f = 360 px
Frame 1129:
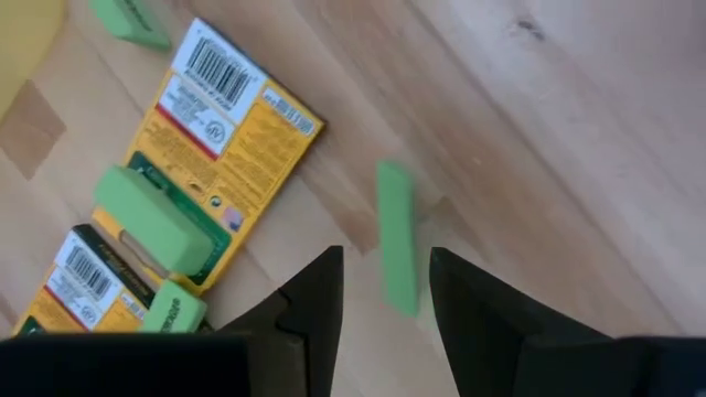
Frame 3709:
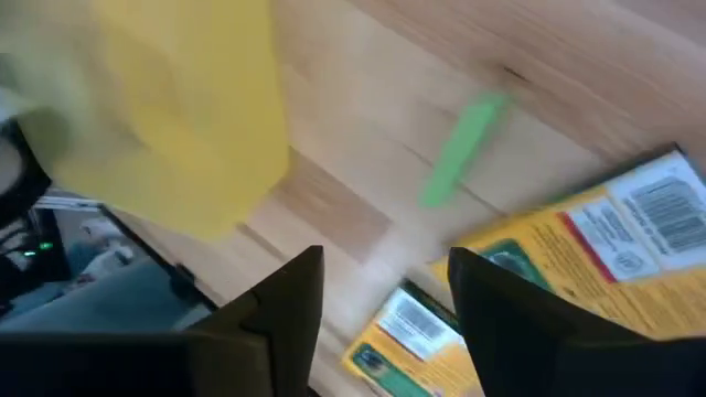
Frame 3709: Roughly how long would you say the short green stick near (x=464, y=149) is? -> around 6.4 centimetres
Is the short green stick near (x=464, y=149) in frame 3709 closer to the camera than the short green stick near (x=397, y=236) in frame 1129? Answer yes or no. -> no
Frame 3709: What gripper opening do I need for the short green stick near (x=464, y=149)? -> around 1.5 centimetres
